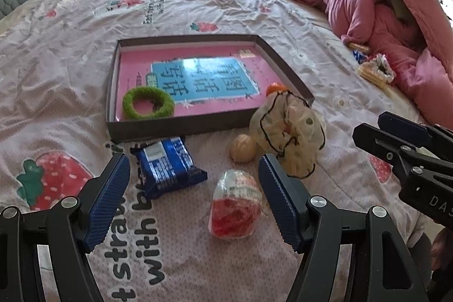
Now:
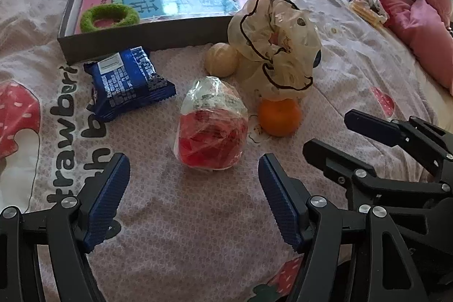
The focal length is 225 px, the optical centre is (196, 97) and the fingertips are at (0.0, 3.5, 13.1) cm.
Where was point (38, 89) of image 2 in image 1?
[90, 165]
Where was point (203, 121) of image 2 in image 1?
[230, 207]
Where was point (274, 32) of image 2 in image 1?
[287, 125]
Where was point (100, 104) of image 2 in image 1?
[149, 187]
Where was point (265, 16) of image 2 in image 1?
[281, 113]
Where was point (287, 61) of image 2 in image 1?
[295, 153]
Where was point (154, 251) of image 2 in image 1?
[189, 293]
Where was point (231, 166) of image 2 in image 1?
[248, 235]
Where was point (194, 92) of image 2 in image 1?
[223, 182]
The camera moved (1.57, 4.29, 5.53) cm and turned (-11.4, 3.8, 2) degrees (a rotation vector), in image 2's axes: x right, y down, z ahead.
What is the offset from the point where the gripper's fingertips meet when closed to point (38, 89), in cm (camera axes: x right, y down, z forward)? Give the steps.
Same point in image 1: (90, 165)
Lens distortion: too large to triangulate
Depth by eye ≈ 17.3 cm
Right of the camera ≈ -14.8 cm
Down from the camera ≈ -0.7 cm
Offset = (right, down, depth) - fingertips = (-14.8, -0.7, 17.3) - (0.0, 3.5, 13.1) = (-14.8, -4.2, 4.2) cm
Between the fingers? no
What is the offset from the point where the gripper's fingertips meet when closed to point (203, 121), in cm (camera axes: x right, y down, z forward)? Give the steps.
Same point in image 1: (230, 207)
Lens distortion: too large to triangulate
Depth by eye ≈ 14.2 cm
Right of the camera = (x - centre x) * depth / focal length = (203 - 196) * 14.2 / 225 = 0.4 cm
Down from the camera = (y - centre y) * depth / focal length = (121 - 97) * 14.2 / 225 = 1.5 cm
Offset = (right, down, depth) - fingertips = (0.4, 1.5, 14.2) - (0.0, 3.5, 13.1) = (0.4, -2.0, 1.1) cm
Between the fingers? no
